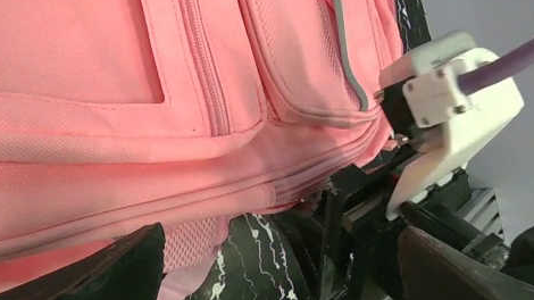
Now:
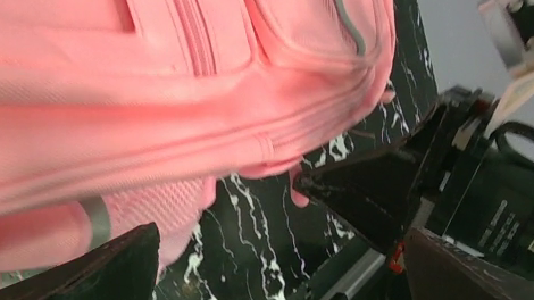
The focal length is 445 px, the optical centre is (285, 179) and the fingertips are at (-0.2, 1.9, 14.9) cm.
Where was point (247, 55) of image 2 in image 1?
[258, 116]
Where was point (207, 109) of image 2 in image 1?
[223, 162]
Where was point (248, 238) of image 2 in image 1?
[267, 268]
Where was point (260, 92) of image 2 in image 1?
[271, 145]
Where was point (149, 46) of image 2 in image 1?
[175, 113]
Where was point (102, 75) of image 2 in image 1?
[137, 139]
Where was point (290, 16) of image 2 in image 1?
[298, 81]
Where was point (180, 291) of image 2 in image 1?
out of view
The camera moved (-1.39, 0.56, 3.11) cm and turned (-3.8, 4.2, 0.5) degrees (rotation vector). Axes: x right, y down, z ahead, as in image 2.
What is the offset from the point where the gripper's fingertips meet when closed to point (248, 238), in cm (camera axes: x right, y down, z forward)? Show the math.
Same point in image 1: (267, 268)
Lens distortion: small
Without the rotation = (267, 268) rotated by (3.8, -4.2, -0.5) degrees = (235, 238)
Disparity in x = 235 - 248 = -13 px
Pixels from centre = 235 - 285 = -50 px
Depth = (focal length * move right - pixels from centre * move ahead) / disparity = (445 * (-1.39) - (-50) * 3.11) / (-13) = (-618.55 - (-155.5)) / (-13) = -463.05 / (-13) = 35.6 cm
Right of the camera = (x - centre x) * depth / focal length = (248 - 285) * 35.6 / 445 = -3.0 cm
Down from the camera = (y - centre y) * depth / focal length = (238 - 179) * 35.6 / 445 = 4.7 cm
From the fingertips = (right, down, depth) - fingertips = (-3.0, 4.7, 35.6) - (-0.2, 1.9, 14.9) = (-2.8, 2.8, 20.7) cm
If I closed now, would that point be between the fingertips? no
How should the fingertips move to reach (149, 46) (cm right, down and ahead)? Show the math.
Same point in image 1: (175, 113)
Lens distortion: small
Without the rotation = (175, 113) rotated by (3.8, -4.2, -0.5) degrees = (137, 82)
Disparity in y = 82 - 46 = 36 px
Pixels from centre = 82 - 179 = -97 px
Depth = (focal length * move down - pixels from centre * move ahead) / disparity = (445 * 0.56 - (-97) * 3.11) / 36 = (249.2 - (-301.67)) / 36 = 550.87 / 36 = 15.3 cm
Right of the camera = (x - centre x) * depth / focal length = (149 - 285) * 15.3 / 445 = -4.7 cm
Down from the camera = (y - centre y) * depth / focal length = (46 - 179) * 15.3 / 445 = -4.6 cm
From the fingertips = (right, down, depth) - fingertips = (-4.7, -4.6, 15.3) - (-0.2, 1.9, 14.9) = (-4.5, -6.5, 0.4) cm
If I closed now, would that point be between the fingertips? no
